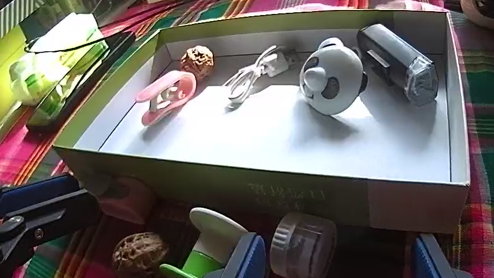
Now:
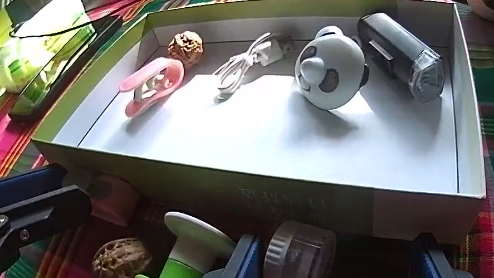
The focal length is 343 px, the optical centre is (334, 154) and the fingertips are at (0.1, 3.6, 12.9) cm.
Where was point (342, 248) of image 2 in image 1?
[342, 239]
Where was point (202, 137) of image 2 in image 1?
[215, 141]
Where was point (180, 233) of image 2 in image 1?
[204, 227]
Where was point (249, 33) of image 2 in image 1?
[257, 47]
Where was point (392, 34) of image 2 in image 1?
[389, 44]
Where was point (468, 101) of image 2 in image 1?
[458, 102]
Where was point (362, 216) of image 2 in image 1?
[359, 206]
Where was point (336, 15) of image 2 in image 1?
[337, 28]
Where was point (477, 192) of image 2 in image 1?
[465, 180]
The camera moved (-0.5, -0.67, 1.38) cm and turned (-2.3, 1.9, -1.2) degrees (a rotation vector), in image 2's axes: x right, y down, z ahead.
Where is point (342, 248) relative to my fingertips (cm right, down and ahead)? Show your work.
Same point in image 1: (342, 239)
Lens distortion: small
With the camera's turn undone = (342, 239) rotated by (2.3, -1.9, 1.2) degrees = (329, 225)
Parallax in y = 225 - 248 = -23 px
Pixels from centre = 225 - 154 = 71 px
Depth = (focal length * move down - pixels from centre * move ahead) / parallax = (343 * (-0.67) - 71 * 1.38) / (-23) = (-229.81 - 97.98) / (-23) = -327.79 / (-23) = 14.3 cm
Right of the camera ≈ 0.3 cm
Down from the camera ≈ 4.1 cm
From the fingertips = (right, down, depth) - fingertips = (0.3, 4.1, 14.3) - (0.1, 3.6, 12.9) = (0.2, 0.5, 1.4) cm
Between the fingers? maybe
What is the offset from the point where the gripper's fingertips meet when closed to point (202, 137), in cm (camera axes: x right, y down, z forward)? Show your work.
Same point in image 1: (215, 141)
Lens distortion: too large to triangulate
Depth by eye ≈ 18.3 cm
Right of the camera ≈ -7.4 cm
Down from the camera ≈ -0.9 cm
From the fingertips = (right, down, depth) - fingertips = (-7.4, -0.9, 18.3) - (0.1, 3.6, 12.9) = (-7.5, -4.5, 5.4) cm
Between the fingers? no
